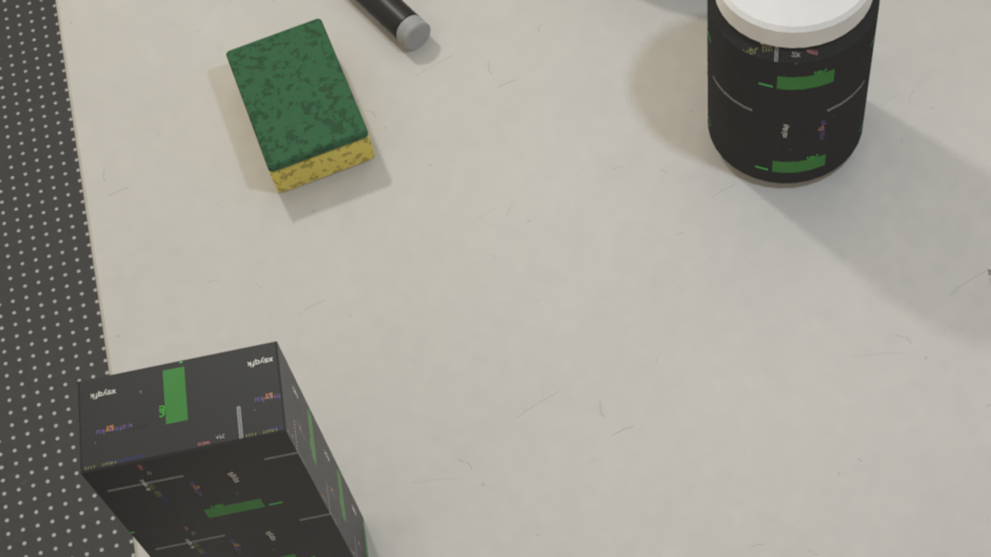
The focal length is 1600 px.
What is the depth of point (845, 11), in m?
0.734
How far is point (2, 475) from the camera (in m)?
1.623
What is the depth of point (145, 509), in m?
0.632
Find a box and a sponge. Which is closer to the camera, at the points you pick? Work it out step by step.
Box: pixel (217, 459), depth ≈ 60.6 cm
Sponge: pixel (300, 105), depth ≈ 87.0 cm
Comparison: 60.6 < 87.0
Closer: box
